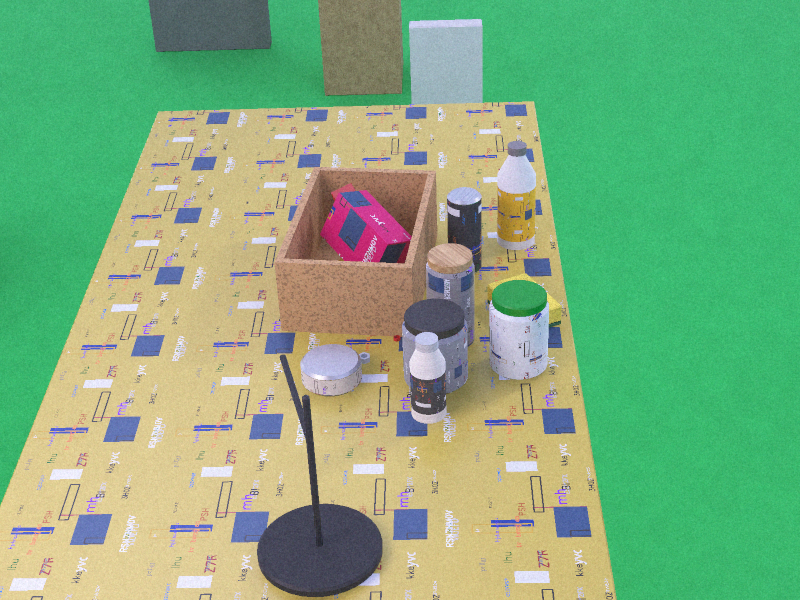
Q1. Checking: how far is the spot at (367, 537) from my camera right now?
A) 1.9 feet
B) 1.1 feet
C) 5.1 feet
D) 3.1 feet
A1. C

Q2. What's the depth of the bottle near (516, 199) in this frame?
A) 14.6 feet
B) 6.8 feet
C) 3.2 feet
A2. B

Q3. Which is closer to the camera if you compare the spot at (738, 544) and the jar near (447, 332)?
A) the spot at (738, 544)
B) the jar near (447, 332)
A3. B

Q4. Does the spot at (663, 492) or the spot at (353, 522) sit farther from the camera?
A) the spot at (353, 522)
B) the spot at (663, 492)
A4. B

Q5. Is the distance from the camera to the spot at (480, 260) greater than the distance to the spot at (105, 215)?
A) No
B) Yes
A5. A

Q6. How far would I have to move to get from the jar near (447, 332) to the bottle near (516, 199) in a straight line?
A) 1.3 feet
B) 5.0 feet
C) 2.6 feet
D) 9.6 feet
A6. A

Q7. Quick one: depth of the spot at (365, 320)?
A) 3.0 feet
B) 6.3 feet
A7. B

